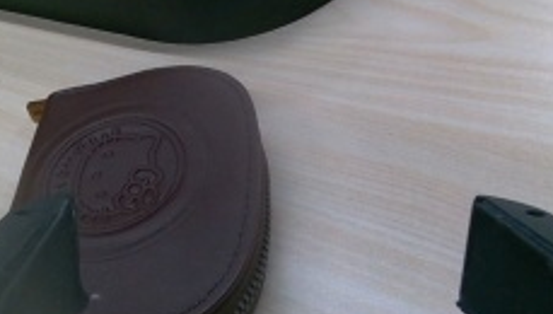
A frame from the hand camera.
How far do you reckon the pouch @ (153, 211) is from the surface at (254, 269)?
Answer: Around 35 mm
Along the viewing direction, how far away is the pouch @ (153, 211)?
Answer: Around 152 mm
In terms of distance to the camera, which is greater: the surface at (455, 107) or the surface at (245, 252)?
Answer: The surface at (455, 107)
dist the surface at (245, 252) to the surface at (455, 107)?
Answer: Around 102 mm
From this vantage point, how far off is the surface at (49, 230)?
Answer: Around 81 mm
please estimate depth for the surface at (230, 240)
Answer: Around 142 mm
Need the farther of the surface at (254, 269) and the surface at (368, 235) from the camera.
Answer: The surface at (368, 235)
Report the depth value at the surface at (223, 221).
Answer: Around 147 mm
